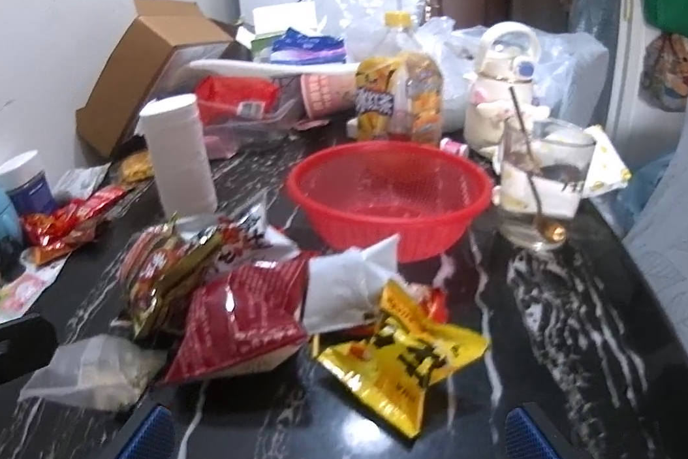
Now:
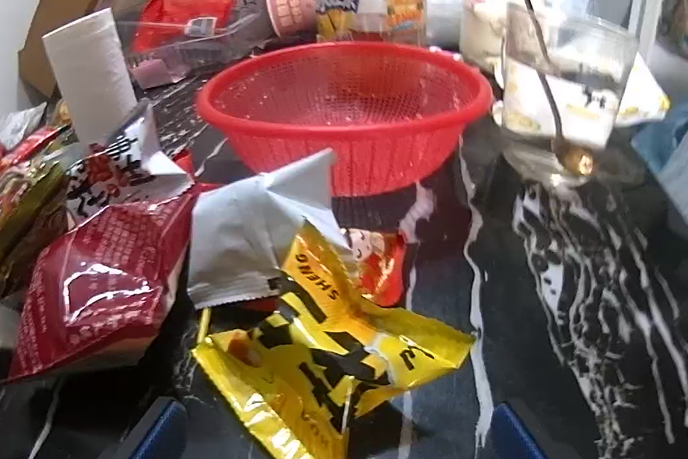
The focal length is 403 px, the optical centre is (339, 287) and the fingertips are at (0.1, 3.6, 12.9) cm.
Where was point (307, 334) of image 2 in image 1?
[403, 338]
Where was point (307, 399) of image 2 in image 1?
[401, 375]
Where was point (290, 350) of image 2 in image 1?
[393, 348]
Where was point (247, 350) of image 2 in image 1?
[363, 351]
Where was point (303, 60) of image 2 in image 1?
[352, 155]
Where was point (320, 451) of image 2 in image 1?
[407, 406]
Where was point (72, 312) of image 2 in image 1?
[241, 331]
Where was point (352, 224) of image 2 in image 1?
[410, 280]
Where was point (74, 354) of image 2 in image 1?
[242, 359]
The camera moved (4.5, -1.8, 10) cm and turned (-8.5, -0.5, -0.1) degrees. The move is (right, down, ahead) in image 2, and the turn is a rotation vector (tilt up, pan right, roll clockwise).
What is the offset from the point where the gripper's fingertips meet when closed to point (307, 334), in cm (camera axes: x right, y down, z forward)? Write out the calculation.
In image 1: (403, 338)
Lens distortion: small
With the camera's turn undone = (403, 338) rotated by (8.5, 0.5, 0.1) degrees = (406, 278)
Disparity in x = 406 - 307 = 99 px
Pixels from centre = 406 - 339 = 67 px
Depth = (focal length * move right - pixels from centre * move ahead) / disparity = (403 * 4.5 - 67 * 10) / 99 = (1813.5 - 670) / 99 = 1143.5 / 99 = 11.6 cm
Right of the camera = (x - centre x) * depth / focal length = (307 - 339) * 11.6 / 403 = -0.9 cm
Down from the camera = (y - centre y) * depth / focal length = (334 - 287) * 11.6 / 403 = 1.4 cm
Offset = (right, down, depth) - fingertips = (-0.9, 1.4, 11.6) - (0.1, 3.6, 12.9) = (-1.0, -2.2, -1.3) cm
Between the fingers? no
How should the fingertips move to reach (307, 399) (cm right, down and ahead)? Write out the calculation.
In image 1: (401, 375)
Lens distortion: small
With the camera's turn undone = (401, 375) rotated by (8.5, 0.5, 0.1) degrees = (403, 314)
Disparity in x = 403 - 307 = 96 px
Pixels from centre = 403 - 339 = 64 px
Depth = (focal length * move right - pixels from centre * move ahead) / disparity = (403 * 4.5 - 64 * 10) / 96 = (1813.5 - 640) / 96 = 1173.5 / 96 = 12.2 cm
Right of the camera = (x - centre x) * depth / focal length = (307 - 339) * 12.2 / 403 = -1.0 cm
Down from the camera = (y - centre y) * depth / focal length = (399 - 287) * 12.2 / 403 = 3.4 cm
Offset = (right, down, depth) - fingertips = (-1.0, 3.4, 12.2) - (0.1, 3.6, 12.9) = (-1.1, -0.2, -0.7) cm
Between the fingers? yes
